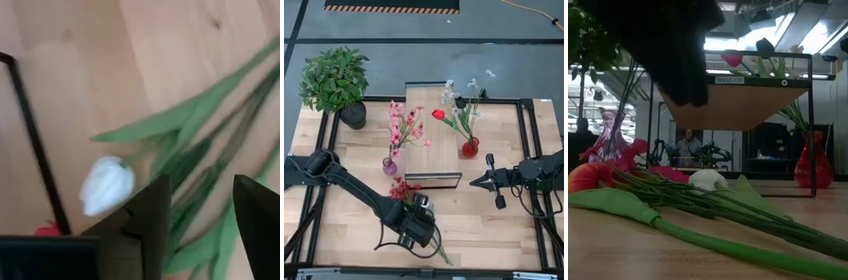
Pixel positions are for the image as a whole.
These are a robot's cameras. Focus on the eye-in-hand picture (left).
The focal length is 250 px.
Of the white tulip near (x=107, y=185) and pixel (x=65, y=206), which lies nearer to the camera?
The white tulip near (x=107, y=185)
Is the distance from the camera to pixel (x=27, y=97) smaller than the distance from the camera to pixel (x=145, y=215)? Answer yes or no.
No
Determine the distance from the white tulip near (x=107, y=185) to pixel (x=81, y=88). Report lengths in mm. No need to be exact.
86 millimetres
Along the viewing direction, how far away is pixel (x=165, y=25)? Report lengths in mm. No need to be exact.
188 millimetres
What depth would a depth sensor at the camera report for pixel (x=81, y=88)? Report lengths in mm. No need to be exact.
215 millimetres
Say the depth of pixel (x=80, y=62). Report lengths in mm. No need to be exact.
215 millimetres
depth of pixel (x=114, y=221)
Report lengths in mm. No need to be exact.
66 millimetres
Give an estimate of the distance between pixel (x=145, y=215) and pixel (x=165, y=25). Report lengths in mm. No need to be exact.
161 millimetres
